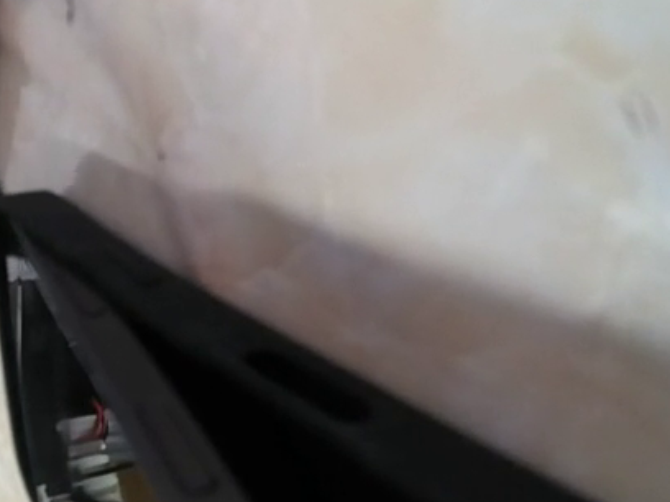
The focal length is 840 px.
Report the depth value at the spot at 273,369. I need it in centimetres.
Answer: 10.1 cm, roughly.
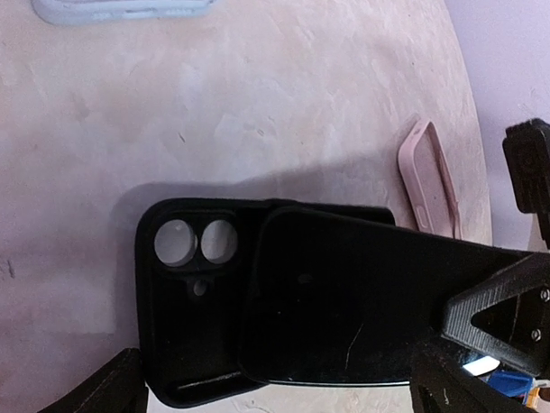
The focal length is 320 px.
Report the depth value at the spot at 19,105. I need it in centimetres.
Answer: 7.2 cm, roughly.
